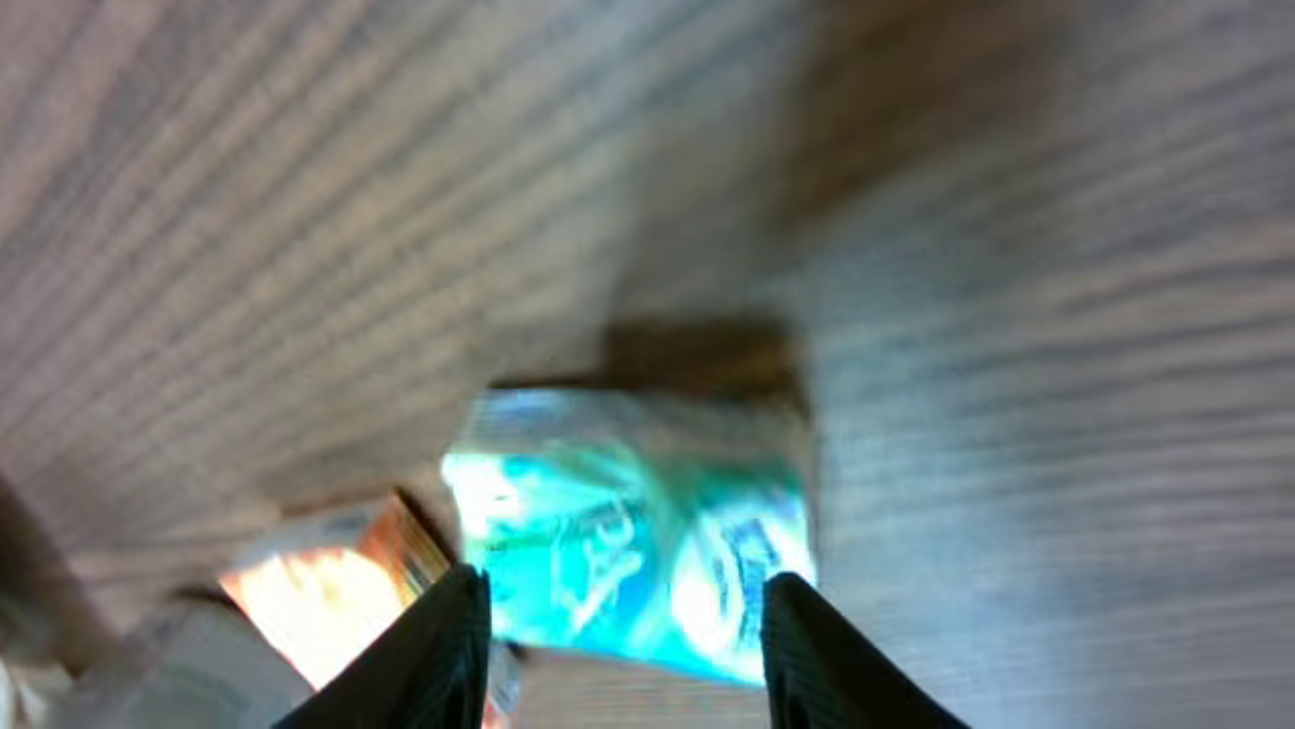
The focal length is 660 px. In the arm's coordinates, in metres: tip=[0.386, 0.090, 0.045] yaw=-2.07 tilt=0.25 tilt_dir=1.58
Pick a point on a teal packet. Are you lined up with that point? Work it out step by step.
Teal packet: pixel (632, 493)
Going straight down, the gripper lands at: (686, 437)
Error right in the image ≈ -0.009 m
Error up in the image ≈ -0.010 m
Image right, in the arm's axes = (cos(yaw), sin(yaw)) = (cos(-2.07), sin(-2.07)) = (-0.479, -0.878)
Image up, in the arm's axes = (-sin(yaw), cos(yaw)) = (0.878, -0.479)
Move = error right × image right + error up × image up = -0.009 × (-0.479, -0.878) + (-0.010) × (0.878, -0.479) = (-0.004, 0.013) m
Goal = tip + move = (0.386, 0.090) + (-0.004, 0.013) = (0.382, 0.103) m
Distance to move = √((-0.004)² + 0.013²) = 0.014 m
Lined up (within 0.02 m)? 0.014 < 0.02, so yes
